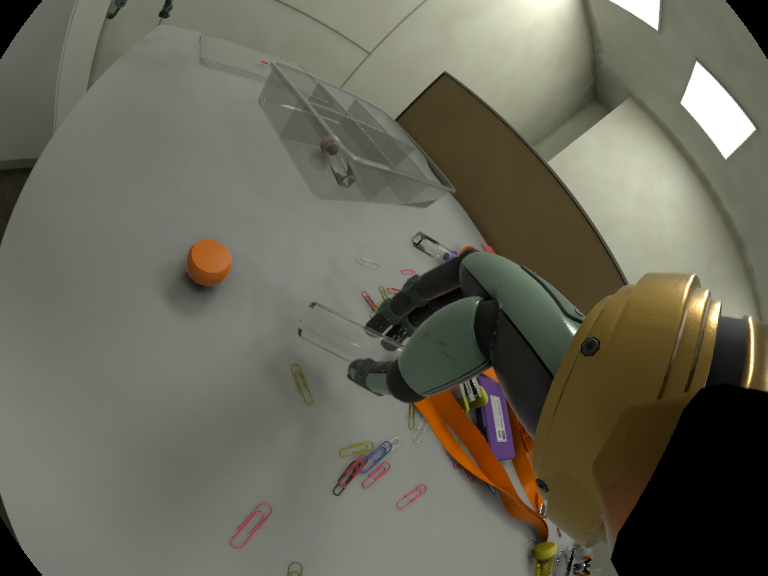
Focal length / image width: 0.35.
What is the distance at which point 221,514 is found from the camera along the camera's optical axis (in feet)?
0.26

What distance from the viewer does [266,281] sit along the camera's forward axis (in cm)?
17.3

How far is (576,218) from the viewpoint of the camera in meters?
0.55

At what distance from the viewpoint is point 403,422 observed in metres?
0.19

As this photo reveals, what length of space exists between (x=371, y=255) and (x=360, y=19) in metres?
1.56

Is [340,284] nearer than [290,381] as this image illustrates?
No

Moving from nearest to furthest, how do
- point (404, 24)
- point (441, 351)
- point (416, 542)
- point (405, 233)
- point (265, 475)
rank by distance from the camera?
point (441, 351) < point (265, 475) < point (416, 542) < point (405, 233) < point (404, 24)

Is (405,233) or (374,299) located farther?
(405,233)

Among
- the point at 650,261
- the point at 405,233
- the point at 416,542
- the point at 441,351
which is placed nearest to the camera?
the point at 441,351

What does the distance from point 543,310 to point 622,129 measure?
10.099 feet

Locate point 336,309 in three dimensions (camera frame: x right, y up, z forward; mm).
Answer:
(-36, -16, 204)

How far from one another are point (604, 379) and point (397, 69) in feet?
6.34

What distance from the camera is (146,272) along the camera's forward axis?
11.3 centimetres

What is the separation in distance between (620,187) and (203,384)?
289.9cm

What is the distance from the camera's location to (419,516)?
0.14m

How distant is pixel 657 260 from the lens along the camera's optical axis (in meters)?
1.49

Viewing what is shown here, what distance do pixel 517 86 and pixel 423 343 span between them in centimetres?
273.1

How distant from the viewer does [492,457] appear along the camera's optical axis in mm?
205

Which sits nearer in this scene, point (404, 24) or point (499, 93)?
point (404, 24)

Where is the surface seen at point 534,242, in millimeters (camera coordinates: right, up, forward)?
(396, 120, 627)

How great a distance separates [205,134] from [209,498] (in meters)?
0.29

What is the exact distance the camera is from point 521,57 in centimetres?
141.7

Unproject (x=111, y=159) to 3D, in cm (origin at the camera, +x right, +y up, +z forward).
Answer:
(-20.9, 9.8, 11.2)
